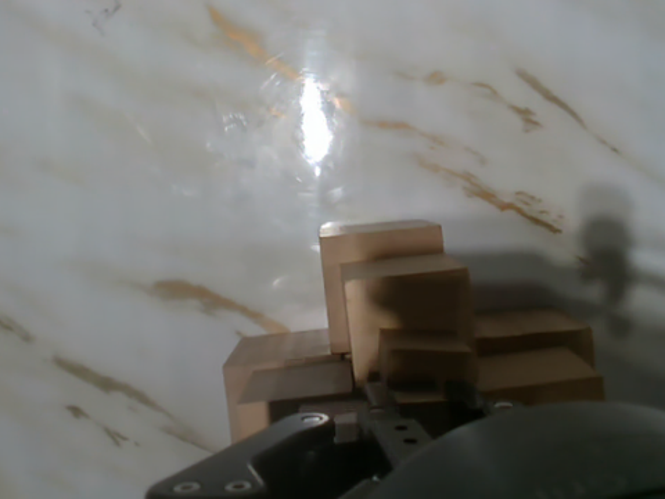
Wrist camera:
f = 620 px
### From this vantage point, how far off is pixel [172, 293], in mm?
About 361 mm

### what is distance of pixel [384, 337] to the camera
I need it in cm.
About 24.4 cm

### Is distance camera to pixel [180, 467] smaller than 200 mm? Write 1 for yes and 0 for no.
0

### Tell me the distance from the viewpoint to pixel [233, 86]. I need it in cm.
About 34.9 cm

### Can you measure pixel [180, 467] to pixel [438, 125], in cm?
About 24.9 cm

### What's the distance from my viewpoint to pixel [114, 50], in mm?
About 348 mm

